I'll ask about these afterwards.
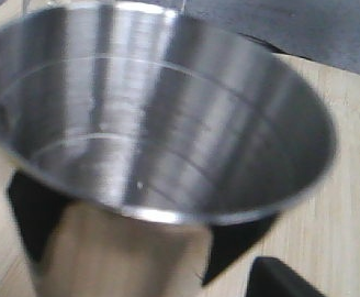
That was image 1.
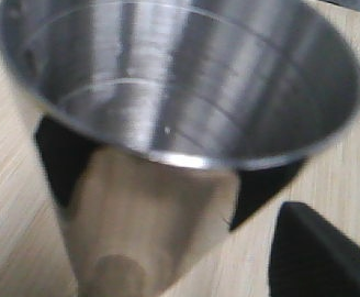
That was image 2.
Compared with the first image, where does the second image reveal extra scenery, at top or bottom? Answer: Bottom
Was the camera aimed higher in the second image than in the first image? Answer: No
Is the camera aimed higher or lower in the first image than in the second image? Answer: Higher
